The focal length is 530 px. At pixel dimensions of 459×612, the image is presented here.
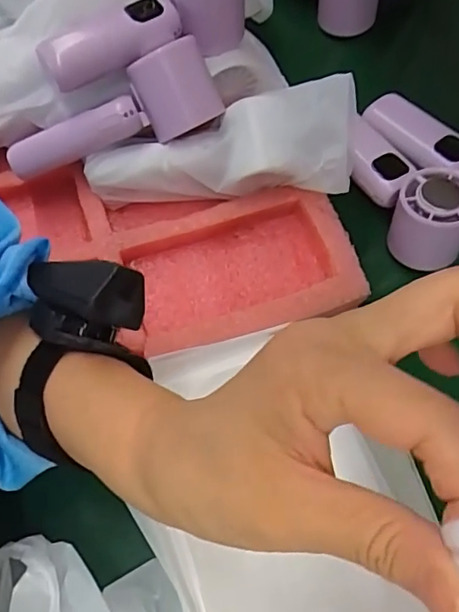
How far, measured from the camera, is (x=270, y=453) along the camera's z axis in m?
0.159

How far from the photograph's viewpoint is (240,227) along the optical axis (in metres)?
0.401

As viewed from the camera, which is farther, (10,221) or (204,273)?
(204,273)

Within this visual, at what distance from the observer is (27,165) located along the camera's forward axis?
378 mm

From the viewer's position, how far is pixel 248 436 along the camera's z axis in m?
0.161

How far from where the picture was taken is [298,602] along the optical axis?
295mm

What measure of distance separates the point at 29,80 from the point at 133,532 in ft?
1.060

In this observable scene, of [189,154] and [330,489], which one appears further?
[189,154]

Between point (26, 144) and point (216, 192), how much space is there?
0.137 m

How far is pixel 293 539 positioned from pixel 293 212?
0.285 meters

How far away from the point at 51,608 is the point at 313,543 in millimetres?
202

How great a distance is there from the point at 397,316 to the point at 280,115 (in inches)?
8.98

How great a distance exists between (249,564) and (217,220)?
0.225 metres

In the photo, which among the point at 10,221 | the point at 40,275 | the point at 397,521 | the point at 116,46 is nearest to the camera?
the point at 397,521

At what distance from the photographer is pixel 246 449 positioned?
0.528ft

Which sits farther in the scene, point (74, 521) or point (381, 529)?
point (74, 521)

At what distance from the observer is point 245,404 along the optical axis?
163 millimetres

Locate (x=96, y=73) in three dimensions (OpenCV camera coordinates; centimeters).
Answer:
(-9.0, -15.7, 35.6)

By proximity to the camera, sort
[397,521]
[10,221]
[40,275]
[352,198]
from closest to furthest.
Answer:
[397,521], [40,275], [10,221], [352,198]

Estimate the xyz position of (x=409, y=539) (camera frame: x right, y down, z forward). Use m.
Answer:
(0.046, 0.060, 0.140)

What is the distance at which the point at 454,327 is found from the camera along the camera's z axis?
16.1 centimetres

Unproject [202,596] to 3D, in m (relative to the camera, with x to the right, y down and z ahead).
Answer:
(-0.016, 0.165, 0.304)

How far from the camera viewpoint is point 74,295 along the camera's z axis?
9.59 inches
